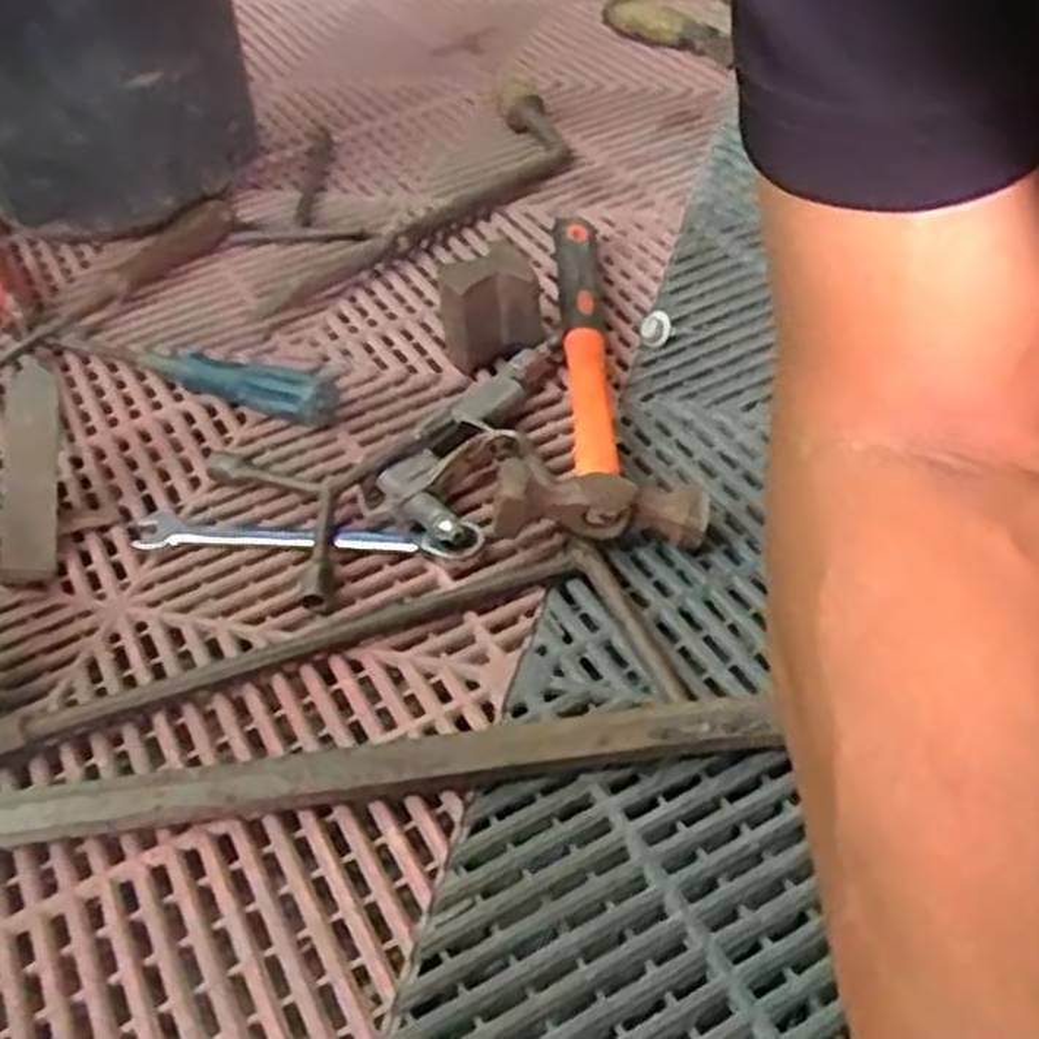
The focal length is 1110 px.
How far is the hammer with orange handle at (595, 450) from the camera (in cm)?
61.2
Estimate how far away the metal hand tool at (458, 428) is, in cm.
58.1
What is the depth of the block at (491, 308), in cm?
63.3
